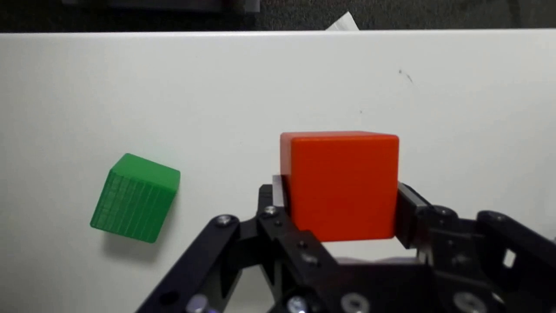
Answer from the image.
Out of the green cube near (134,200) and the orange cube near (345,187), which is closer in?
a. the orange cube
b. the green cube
a
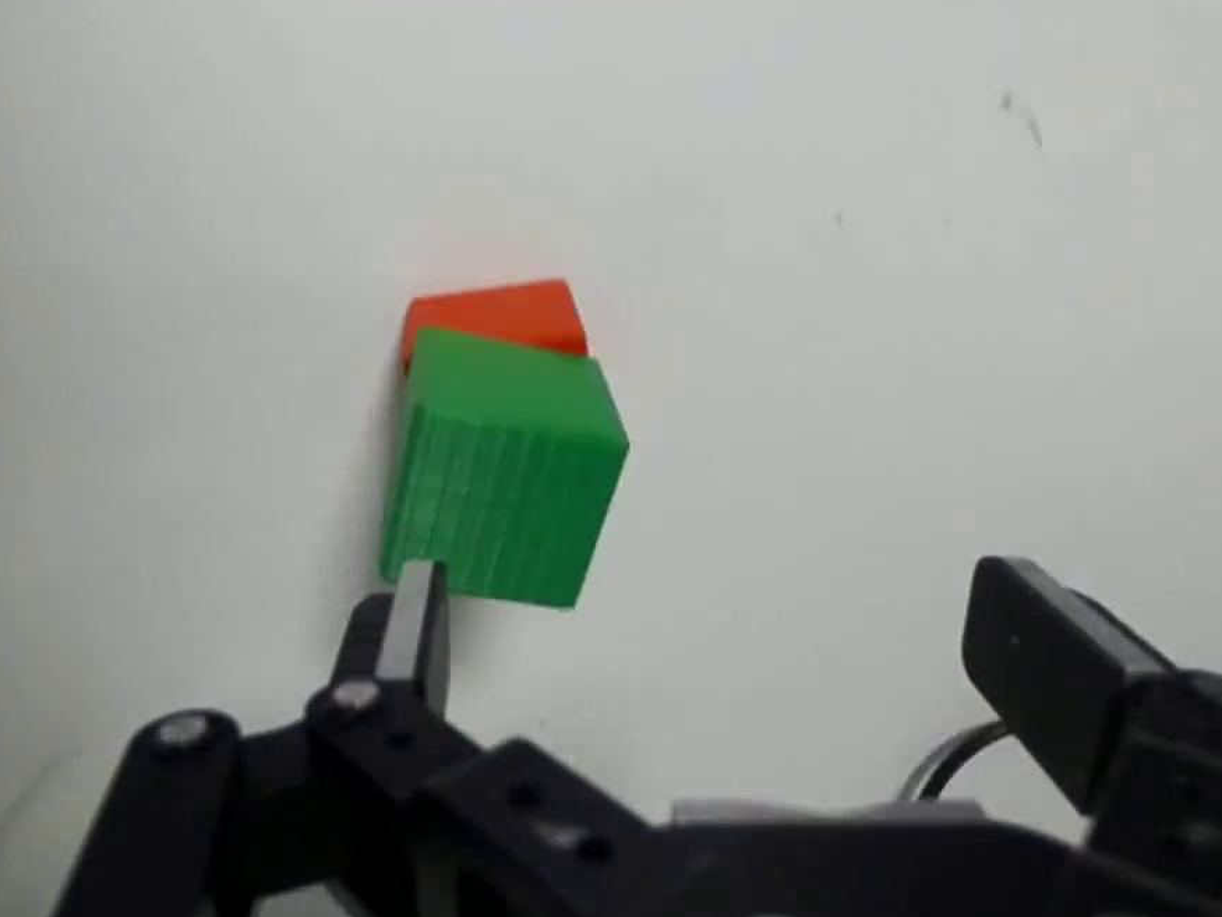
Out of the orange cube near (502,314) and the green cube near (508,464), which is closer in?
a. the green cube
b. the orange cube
a
